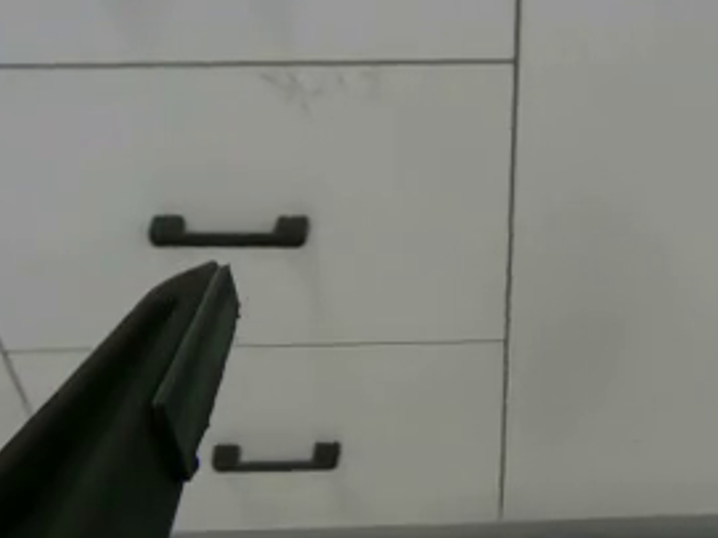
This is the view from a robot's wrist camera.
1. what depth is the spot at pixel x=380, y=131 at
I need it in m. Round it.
I'd estimate 0.57 m.
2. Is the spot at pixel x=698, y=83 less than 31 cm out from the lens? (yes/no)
No
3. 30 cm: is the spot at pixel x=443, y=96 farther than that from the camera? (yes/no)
Yes
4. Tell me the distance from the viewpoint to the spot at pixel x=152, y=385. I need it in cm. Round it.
The spot at pixel x=152, y=385 sits about 11 cm away.
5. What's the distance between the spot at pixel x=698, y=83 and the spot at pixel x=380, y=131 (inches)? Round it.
That's roughly 8 in.
